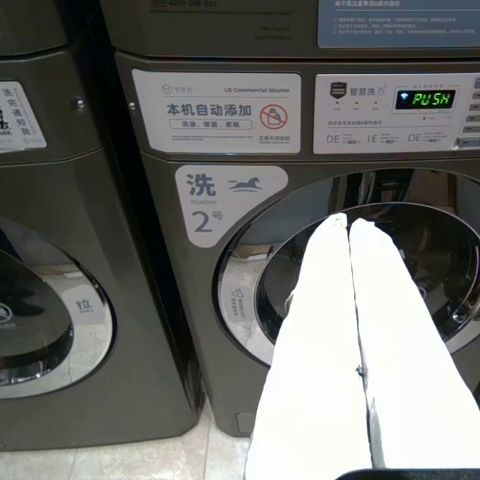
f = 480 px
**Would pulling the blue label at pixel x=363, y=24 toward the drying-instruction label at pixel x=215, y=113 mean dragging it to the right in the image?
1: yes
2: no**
2

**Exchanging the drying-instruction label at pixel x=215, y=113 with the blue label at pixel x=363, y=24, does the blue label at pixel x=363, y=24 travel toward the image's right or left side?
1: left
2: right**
1

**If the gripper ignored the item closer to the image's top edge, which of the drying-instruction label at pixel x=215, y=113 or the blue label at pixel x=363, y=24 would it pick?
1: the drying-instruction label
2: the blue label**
1

